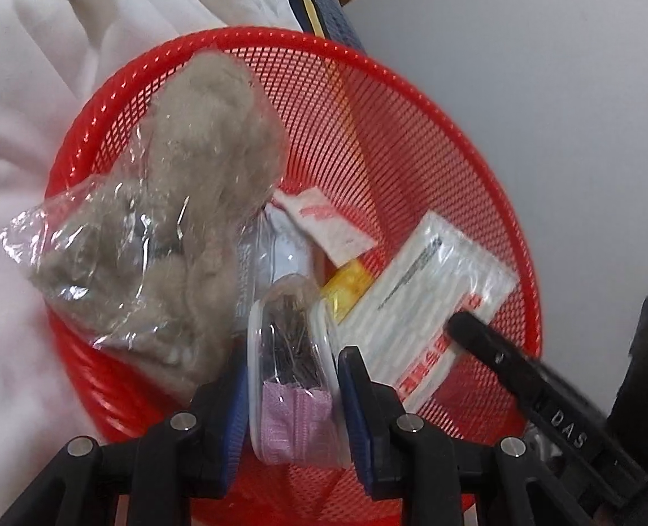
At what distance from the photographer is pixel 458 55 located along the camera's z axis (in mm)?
1124

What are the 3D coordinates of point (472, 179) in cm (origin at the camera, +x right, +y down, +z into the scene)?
(13.2, -7.4, 28.2)

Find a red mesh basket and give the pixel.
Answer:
(412, 102)

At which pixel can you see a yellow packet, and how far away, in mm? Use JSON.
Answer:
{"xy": [349, 284], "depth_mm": 225}

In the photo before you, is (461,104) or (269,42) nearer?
(269,42)

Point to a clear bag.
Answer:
(198,193)

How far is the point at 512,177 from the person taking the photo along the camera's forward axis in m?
1.06

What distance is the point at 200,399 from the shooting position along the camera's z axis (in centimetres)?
8.8

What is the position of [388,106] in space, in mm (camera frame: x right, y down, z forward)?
(57, -133, 274)

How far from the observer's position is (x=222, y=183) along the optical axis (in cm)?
15.8

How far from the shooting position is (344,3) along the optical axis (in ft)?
4.76

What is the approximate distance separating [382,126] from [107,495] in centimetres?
30.4

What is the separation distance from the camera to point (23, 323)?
0.10m

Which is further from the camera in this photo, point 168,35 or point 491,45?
point 491,45

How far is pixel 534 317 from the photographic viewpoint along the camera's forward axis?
0.756ft

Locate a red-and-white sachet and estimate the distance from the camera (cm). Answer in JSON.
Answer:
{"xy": [328, 222], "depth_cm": 27.6}

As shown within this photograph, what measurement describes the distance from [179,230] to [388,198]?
0.21m

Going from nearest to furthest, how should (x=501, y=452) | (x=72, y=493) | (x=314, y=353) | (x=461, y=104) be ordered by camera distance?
(x=72, y=493) → (x=501, y=452) → (x=314, y=353) → (x=461, y=104)

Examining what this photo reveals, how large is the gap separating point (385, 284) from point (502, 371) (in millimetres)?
89

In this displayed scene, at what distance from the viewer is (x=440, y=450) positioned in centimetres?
6.9

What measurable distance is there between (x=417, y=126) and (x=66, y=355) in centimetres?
29.6
